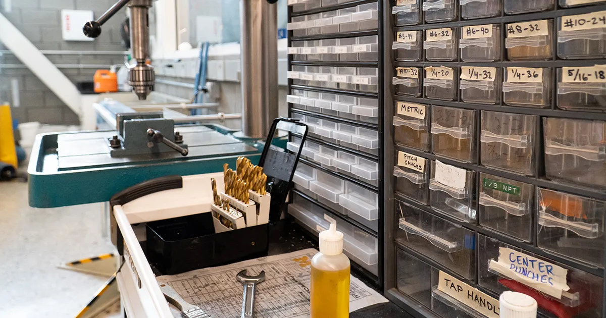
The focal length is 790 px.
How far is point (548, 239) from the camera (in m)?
0.831
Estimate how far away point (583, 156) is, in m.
0.791
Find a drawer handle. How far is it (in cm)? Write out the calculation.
Pixel: (430, 236)
Endpoints: (400, 223), (460, 250)
Size in the image = √((460 - 400)² + (250 - 223)²) = 66 px
True size ≈ 8.0 cm
Distance from the camera = focal length · true size / size in the image = 790 · 8.0 / 66 = 95.8 cm
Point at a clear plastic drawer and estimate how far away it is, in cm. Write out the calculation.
Pixel: (437, 239)
Endpoints: (394, 212), (474, 263)
Size in the image = √((474 - 394)² + (263 - 212)²) = 95 px
True size ≈ 11.6 cm
Distance from the camera = focal length · true size / size in the image = 790 · 11.6 / 95 = 96.5 cm
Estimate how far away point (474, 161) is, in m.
0.904
